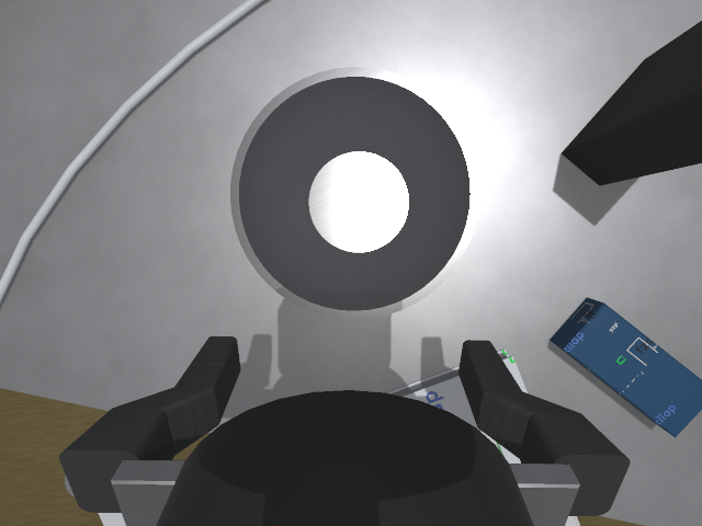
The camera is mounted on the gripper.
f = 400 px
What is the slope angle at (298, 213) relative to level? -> ~42°.
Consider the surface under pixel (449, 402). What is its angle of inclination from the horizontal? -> ~0°.
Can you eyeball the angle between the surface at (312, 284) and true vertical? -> ~29°.
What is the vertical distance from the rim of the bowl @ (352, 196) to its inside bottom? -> ~36 mm.
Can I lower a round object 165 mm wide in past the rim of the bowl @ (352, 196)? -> No.
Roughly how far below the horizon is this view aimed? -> ~83°.
